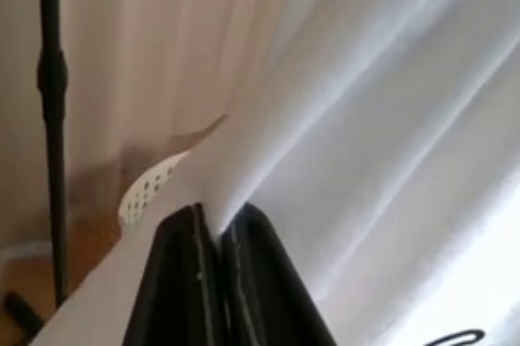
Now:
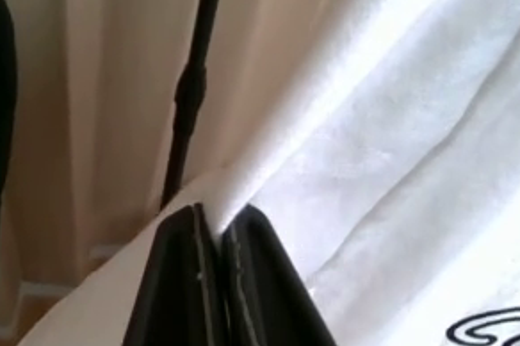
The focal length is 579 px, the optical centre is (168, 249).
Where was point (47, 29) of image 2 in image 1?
out of view
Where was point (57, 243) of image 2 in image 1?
out of view
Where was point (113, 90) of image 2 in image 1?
out of view
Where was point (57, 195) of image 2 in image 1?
out of view
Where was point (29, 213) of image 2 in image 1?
out of view
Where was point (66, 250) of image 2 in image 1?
out of view
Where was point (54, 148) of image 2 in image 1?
out of view
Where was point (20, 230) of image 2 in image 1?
out of view
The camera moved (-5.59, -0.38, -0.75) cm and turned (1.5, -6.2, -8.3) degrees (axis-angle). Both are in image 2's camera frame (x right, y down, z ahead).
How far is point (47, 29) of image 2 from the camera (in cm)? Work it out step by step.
Match in image 1: out of view, so can't triangulate
Estimated depth: about 77.2 cm
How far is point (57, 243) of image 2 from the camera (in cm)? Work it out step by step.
Match in image 1: out of view, so can't triangulate
Estimated depth: about 118.7 cm
